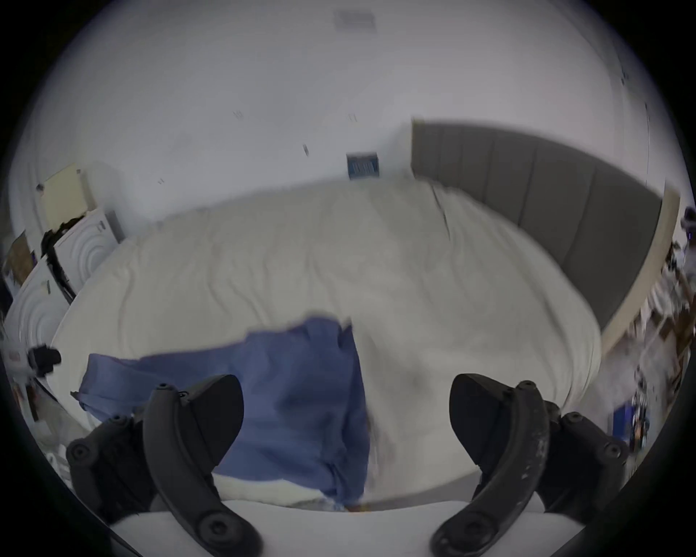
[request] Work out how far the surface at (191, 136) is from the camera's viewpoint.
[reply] 751 millimeters
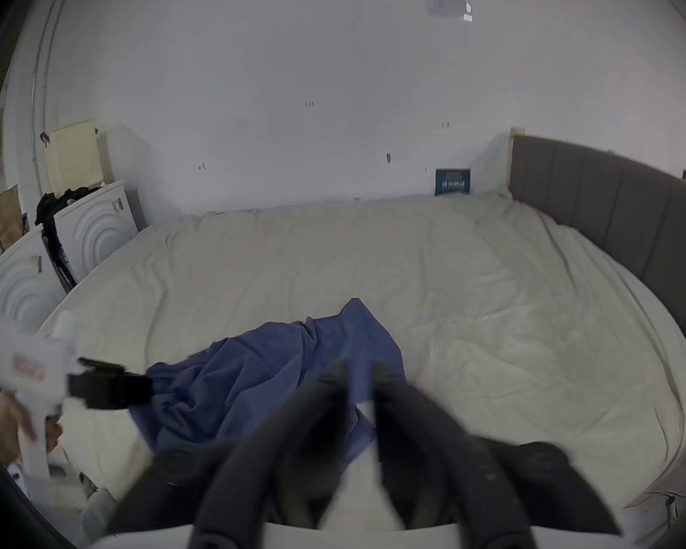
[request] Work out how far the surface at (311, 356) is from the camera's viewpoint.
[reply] 347 millimeters
